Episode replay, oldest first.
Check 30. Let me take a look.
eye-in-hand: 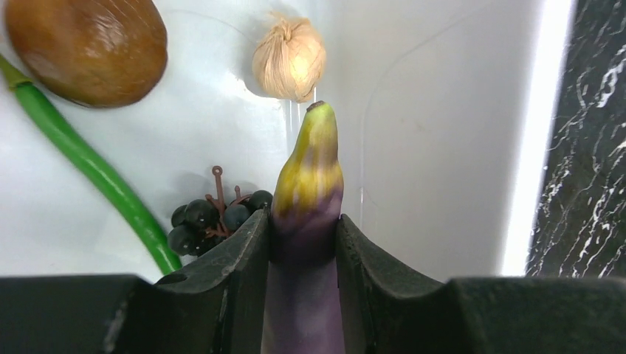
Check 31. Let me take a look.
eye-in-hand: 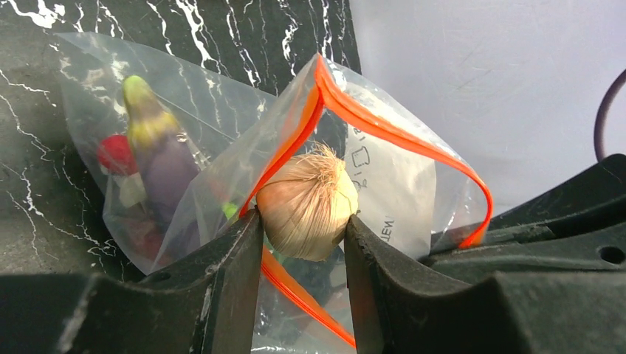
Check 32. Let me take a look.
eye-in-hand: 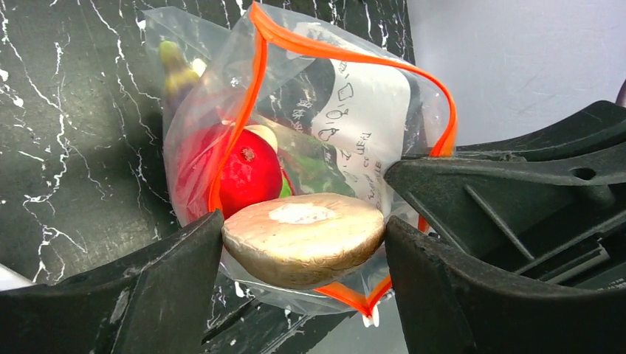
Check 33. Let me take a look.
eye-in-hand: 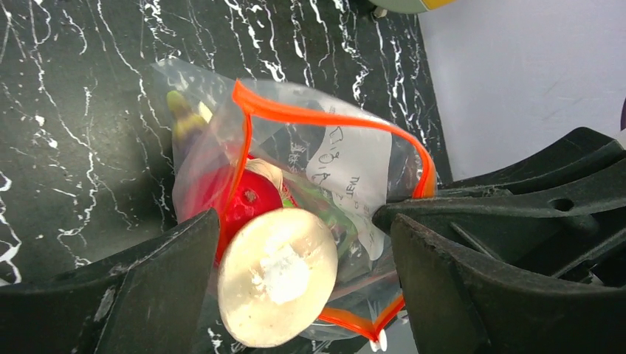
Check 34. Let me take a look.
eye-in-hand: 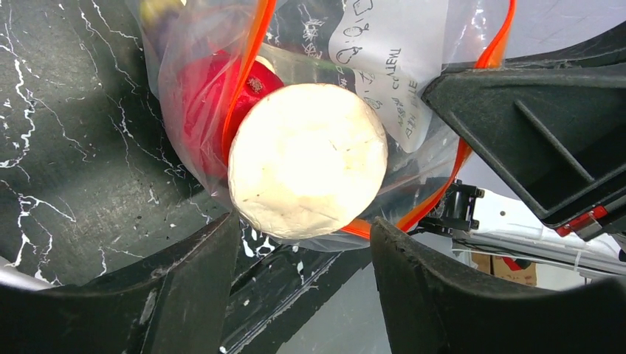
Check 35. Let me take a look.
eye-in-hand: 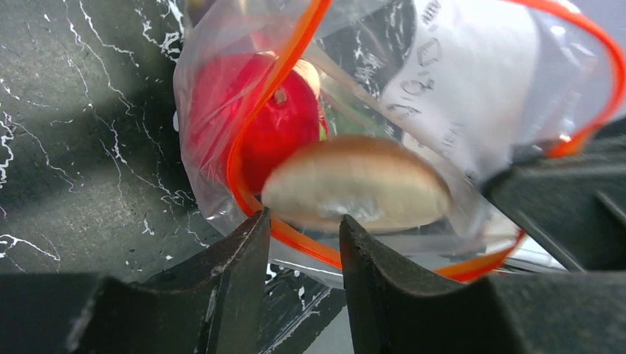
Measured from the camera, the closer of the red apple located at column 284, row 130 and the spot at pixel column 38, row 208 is the red apple located at column 284, row 130.
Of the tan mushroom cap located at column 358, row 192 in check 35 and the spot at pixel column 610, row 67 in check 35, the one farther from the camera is the tan mushroom cap located at column 358, row 192 in check 35.
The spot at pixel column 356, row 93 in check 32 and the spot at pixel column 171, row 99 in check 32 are 25.9 cm apart.
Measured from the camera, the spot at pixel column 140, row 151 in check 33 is 32.2 cm away.
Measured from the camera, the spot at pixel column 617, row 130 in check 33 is 51.3 cm away.
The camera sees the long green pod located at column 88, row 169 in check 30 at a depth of 18.5 cm.
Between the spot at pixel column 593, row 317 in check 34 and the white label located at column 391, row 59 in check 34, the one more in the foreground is the spot at pixel column 593, row 317 in check 34.
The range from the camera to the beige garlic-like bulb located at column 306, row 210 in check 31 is 12.4 cm.
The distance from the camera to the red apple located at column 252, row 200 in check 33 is 19.2 cm.
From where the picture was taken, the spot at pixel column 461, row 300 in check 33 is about 8.0 cm away.
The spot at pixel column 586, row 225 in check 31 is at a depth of 15.2 cm.
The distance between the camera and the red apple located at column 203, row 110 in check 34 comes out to 14.8 cm.
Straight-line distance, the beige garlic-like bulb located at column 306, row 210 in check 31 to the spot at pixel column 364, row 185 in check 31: 3.2 cm.
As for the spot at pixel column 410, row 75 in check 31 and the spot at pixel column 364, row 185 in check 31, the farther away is the spot at pixel column 410, row 75 in check 31.
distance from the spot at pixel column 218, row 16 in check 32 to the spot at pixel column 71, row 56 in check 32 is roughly 16.2 cm
